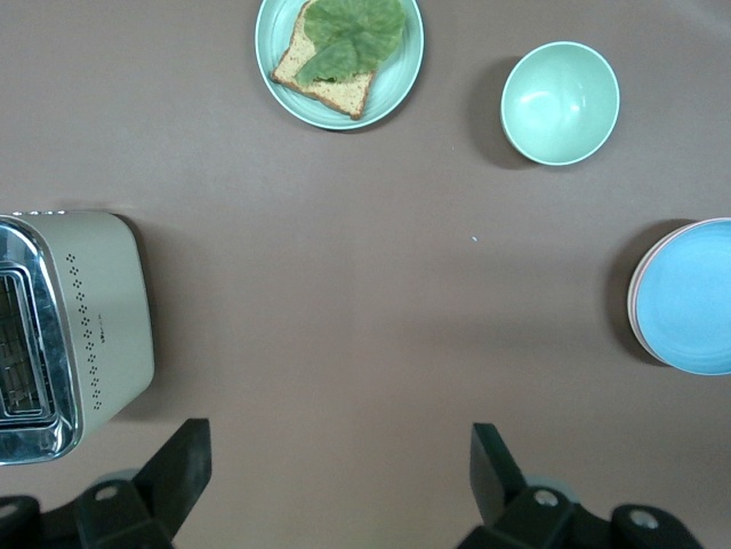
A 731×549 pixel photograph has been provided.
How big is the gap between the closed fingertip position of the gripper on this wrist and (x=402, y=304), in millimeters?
431

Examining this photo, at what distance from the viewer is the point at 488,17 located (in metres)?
0.532

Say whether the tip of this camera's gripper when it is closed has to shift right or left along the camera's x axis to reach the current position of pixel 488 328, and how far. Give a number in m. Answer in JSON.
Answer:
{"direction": "right", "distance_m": 0.170}

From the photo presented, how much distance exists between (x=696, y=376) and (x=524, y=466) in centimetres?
26.4

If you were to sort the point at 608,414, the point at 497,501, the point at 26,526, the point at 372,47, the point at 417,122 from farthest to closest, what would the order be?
1. the point at 608,414
2. the point at 417,122
3. the point at 372,47
4. the point at 497,501
5. the point at 26,526

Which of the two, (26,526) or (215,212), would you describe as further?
(215,212)

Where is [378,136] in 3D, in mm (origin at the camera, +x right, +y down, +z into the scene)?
(12, -179, 556)

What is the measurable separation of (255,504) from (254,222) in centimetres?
40.9

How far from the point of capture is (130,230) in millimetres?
578

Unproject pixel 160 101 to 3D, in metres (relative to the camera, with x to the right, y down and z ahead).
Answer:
(-0.262, -0.223, 0.551)

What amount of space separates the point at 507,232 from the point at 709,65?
31.2cm

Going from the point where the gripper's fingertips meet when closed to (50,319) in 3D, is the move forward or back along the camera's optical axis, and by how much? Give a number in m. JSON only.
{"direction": "forward", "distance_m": 0.256}

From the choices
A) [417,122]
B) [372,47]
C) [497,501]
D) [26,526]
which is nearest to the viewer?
[26,526]

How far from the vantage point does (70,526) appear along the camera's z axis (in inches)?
3.90

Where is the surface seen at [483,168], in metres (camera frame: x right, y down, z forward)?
(0.145, -0.140, 0.561)

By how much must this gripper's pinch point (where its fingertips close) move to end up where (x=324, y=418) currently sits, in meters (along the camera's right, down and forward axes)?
(-0.051, 0.131, 0.454)

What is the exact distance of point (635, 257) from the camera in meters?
0.575

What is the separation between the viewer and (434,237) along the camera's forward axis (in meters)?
0.576

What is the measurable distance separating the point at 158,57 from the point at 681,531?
25.37 inches

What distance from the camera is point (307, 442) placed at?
62.5 cm

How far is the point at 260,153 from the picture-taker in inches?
22.08

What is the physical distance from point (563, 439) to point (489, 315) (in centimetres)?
21.3

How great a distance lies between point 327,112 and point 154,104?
218 mm

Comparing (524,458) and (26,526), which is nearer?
(26,526)

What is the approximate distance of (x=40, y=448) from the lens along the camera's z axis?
0.447 meters

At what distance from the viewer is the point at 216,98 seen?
1.804 ft

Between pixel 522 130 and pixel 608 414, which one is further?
pixel 608 414
